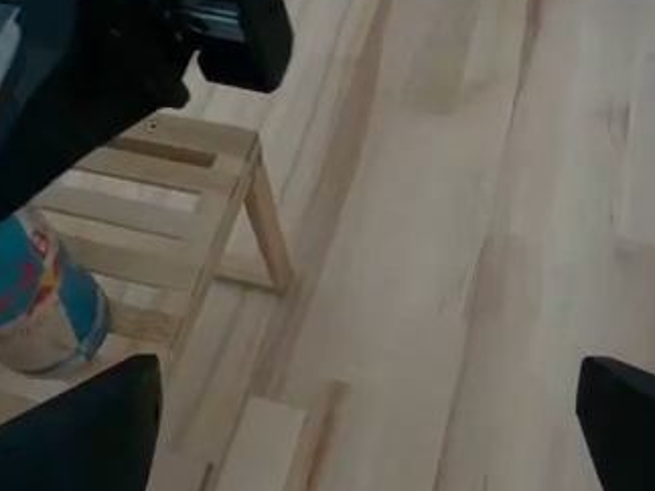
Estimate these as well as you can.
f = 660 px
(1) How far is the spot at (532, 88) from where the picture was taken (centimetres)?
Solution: I'd say 56.4 cm.
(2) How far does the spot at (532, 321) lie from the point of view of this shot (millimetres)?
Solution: 463 mm from the camera.
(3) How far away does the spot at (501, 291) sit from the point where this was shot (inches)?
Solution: Around 18.8 in.
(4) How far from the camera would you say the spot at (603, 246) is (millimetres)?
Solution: 488 mm, roughly.
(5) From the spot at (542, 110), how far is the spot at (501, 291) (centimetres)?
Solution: Straight line: 17.2 cm.
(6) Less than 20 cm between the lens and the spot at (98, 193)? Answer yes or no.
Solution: no
